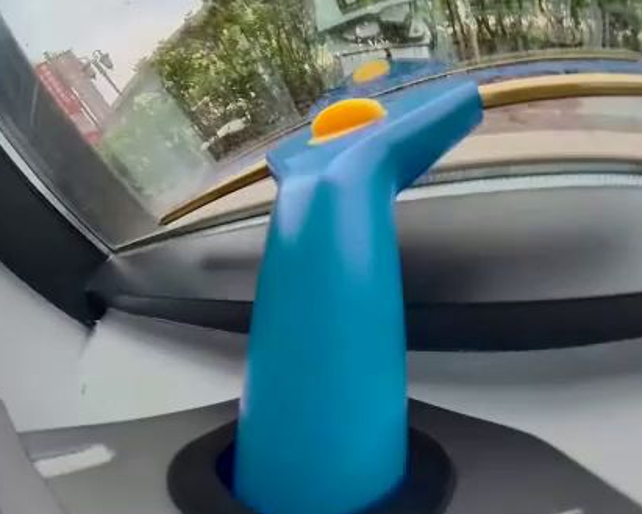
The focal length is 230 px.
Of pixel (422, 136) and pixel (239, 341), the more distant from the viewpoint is pixel (239, 341).
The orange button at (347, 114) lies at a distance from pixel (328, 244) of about 5.5 cm.
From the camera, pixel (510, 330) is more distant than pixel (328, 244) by 3.1 cm.
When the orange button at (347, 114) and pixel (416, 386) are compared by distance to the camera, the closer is the orange button at (347, 114).
